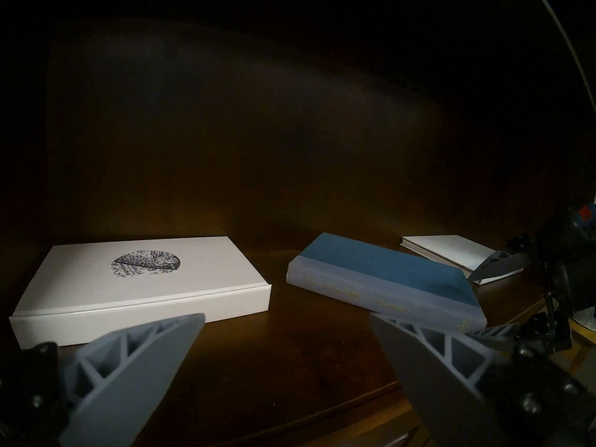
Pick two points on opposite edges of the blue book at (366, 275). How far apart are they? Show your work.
Physical size ≈ 23.7 cm
Edge pixels: (296, 256), (481, 308)
Size in pixels = √((481 − 296)² + (308 − 256)²) = 192 px
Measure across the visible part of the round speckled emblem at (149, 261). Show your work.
Physical size ≈ 7.4 cm
Edge pixels: (111, 265), (179, 259)
Size in pixels = √((179 − 111)² + (265 − 259)²) = 68 px
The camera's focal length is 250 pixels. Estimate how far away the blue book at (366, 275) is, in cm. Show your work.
Distance from the camera = focal length × physical size ÷ size in pixels = 250 × 23.7 ÷ 192 = 30.9 cm
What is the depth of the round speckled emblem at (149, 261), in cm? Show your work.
Distance from the camera = focal length × physical size ÷ size in pixels = 250 × 7.4 ÷ 68 = 27.2 cm
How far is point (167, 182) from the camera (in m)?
0.33
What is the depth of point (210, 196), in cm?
36.2
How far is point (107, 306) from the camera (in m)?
0.20
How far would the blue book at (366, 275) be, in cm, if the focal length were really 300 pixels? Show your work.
Distance from the camera = focal length × physical size ÷ size in pixels = 300 × 23.7 ÷ 192 = 37.0 cm
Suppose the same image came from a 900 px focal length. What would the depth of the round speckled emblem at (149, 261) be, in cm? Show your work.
Distance from the camera = focal length × physical size ÷ size in pixels = 900 × 7.4 ÷ 68 = 97.9 cm
